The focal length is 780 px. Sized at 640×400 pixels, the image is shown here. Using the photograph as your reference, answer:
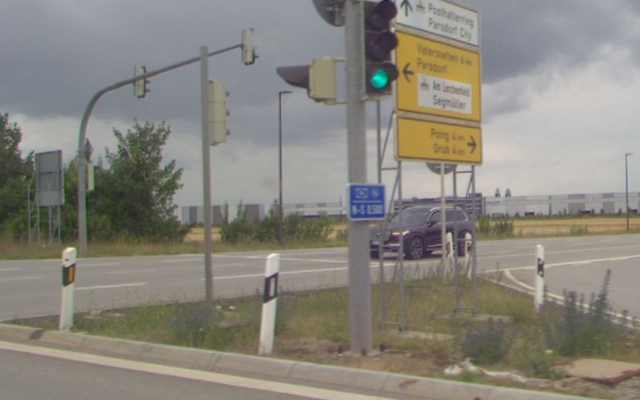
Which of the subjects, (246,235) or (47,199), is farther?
(246,235)

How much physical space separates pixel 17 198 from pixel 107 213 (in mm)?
4952

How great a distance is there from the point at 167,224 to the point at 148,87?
44.8 feet

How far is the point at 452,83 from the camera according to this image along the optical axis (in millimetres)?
11072

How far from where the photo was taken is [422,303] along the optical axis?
13112 millimetres

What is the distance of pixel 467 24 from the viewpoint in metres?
11.4

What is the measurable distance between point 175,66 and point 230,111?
14.2m

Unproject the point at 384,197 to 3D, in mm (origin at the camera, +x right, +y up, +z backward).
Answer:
(665, 29, -7939)

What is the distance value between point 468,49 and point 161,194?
3028cm

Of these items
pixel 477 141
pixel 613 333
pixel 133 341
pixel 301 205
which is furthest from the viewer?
pixel 301 205

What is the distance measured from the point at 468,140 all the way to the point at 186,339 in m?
5.07

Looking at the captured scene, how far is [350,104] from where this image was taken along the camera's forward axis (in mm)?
7919

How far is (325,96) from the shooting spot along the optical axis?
7.89 metres

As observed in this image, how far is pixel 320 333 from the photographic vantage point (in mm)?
9278

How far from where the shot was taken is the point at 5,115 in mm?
42605

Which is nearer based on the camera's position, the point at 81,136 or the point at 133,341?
the point at 133,341

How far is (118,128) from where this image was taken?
39.4m

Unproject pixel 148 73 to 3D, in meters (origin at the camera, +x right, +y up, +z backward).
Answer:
(-5.53, 4.02, -27.03)

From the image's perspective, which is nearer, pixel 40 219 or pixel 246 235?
pixel 40 219

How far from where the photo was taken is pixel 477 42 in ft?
38.0

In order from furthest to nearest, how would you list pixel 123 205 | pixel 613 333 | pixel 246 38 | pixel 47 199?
pixel 123 205 > pixel 47 199 > pixel 246 38 > pixel 613 333

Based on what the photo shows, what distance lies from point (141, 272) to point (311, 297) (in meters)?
8.09

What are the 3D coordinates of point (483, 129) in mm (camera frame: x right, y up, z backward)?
(2510, 1058, -11749)
